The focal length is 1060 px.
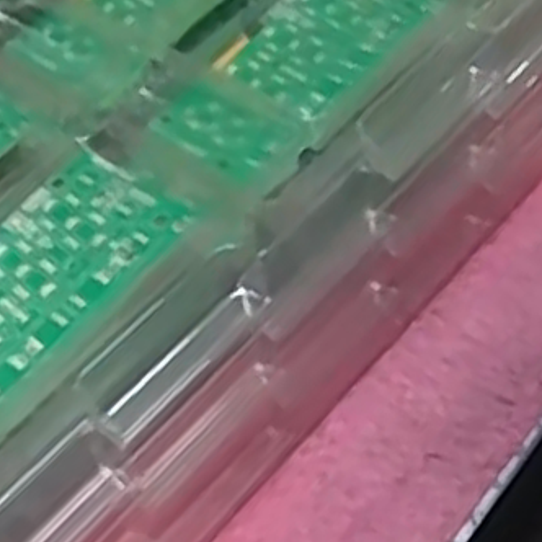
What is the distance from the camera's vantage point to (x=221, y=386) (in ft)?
0.91

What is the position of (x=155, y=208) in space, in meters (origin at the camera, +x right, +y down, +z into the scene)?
(-0.032, -0.017, 0.295)

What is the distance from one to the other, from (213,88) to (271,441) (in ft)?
0.36

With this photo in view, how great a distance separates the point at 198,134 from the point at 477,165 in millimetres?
88

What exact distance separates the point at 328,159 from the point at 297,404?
7.2 centimetres

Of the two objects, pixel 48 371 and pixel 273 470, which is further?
pixel 273 470

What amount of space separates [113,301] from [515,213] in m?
0.14

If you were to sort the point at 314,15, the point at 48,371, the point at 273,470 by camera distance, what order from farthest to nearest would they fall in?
1. the point at 314,15
2. the point at 273,470
3. the point at 48,371

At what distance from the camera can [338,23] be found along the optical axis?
0.34 meters

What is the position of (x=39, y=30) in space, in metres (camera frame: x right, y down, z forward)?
(-0.076, -0.080, 0.355)

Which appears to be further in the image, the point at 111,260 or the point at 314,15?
the point at 314,15

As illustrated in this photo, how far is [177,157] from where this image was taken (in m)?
0.32

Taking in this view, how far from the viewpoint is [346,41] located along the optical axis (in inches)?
13.16

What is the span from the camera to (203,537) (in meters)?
0.29

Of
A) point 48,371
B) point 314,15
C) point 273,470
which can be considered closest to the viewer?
point 48,371

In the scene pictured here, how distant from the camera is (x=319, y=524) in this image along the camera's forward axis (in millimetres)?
292

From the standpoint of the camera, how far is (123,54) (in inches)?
13.78

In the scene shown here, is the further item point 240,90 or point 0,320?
point 240,90

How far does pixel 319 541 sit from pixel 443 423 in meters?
0.05

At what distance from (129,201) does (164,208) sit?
0.035ft

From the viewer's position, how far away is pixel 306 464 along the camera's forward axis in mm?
304

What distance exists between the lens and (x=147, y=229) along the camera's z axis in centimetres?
29.1

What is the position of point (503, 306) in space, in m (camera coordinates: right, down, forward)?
(0.073, 0.011, 0.328)
